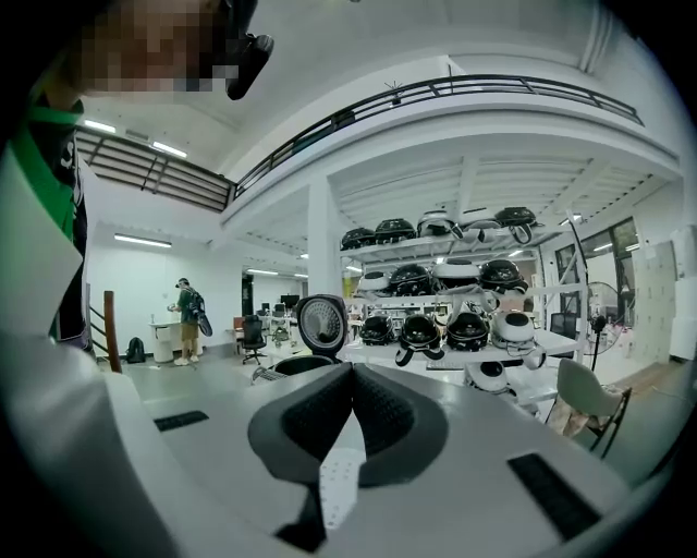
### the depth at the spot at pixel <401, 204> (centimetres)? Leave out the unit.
248.1

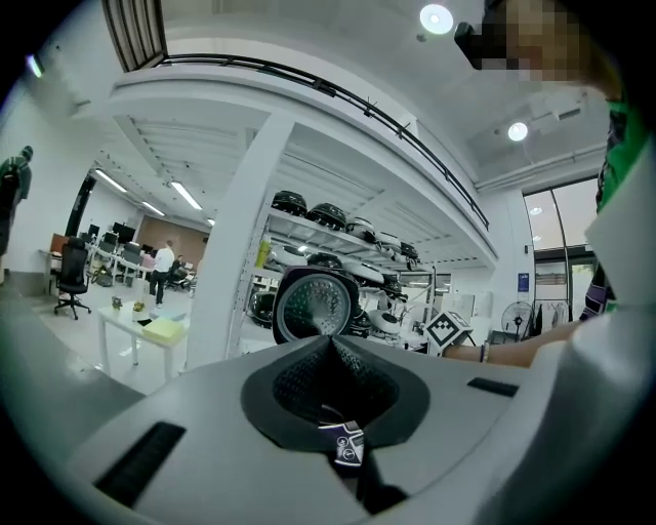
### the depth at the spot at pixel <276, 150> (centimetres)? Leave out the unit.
94.0

